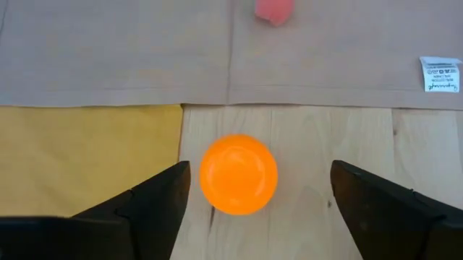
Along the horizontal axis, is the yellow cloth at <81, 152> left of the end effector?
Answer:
Yes
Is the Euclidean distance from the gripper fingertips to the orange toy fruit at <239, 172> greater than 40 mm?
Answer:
No
